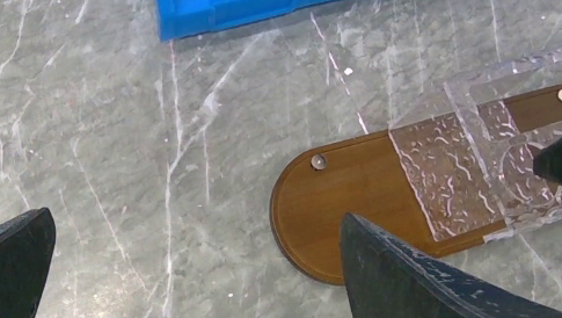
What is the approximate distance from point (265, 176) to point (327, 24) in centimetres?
15.1

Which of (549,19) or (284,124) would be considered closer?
(284,124)

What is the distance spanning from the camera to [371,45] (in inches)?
17.60

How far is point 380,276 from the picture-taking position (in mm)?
116

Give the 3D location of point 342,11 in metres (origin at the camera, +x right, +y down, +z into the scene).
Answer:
(0.052, -0.130, 0.453)

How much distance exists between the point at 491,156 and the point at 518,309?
0.334 meters

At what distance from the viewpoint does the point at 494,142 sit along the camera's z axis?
0.404 m

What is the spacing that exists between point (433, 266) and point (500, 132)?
13.09 inches

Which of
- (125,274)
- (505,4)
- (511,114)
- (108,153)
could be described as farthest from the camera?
(505,4)

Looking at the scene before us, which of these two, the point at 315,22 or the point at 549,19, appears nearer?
the point at 315,22

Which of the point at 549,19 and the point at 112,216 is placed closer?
the point at 112,216

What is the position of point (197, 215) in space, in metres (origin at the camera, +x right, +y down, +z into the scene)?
(-0.063, 0.042, 0.368)

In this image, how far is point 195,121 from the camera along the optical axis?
0.391 metres

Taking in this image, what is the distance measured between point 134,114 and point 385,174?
0.196m

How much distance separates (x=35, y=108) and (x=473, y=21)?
0.388m

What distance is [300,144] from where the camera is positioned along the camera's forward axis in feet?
1.325

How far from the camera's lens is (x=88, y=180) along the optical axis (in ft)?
1.176

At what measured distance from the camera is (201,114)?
1.292ft

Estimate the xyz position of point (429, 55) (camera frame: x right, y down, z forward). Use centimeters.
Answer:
(12.7, -9.0, 45.6)

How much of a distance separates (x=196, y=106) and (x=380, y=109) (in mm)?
153

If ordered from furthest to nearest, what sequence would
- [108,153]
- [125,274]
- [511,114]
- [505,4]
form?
[505,4], [511,114], [108,153], [125,274]

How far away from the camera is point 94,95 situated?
1.245 ft

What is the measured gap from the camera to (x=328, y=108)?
0.419 metres
